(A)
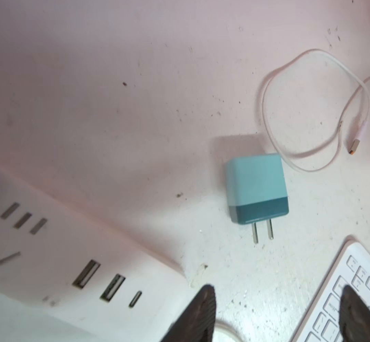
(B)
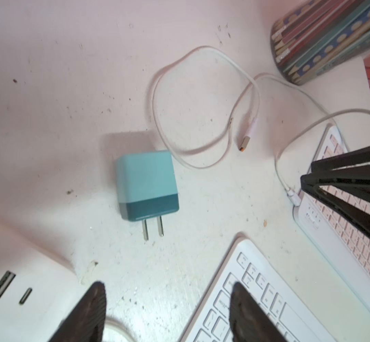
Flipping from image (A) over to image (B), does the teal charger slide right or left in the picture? left
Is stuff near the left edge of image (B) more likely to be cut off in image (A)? no
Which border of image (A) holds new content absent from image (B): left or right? left
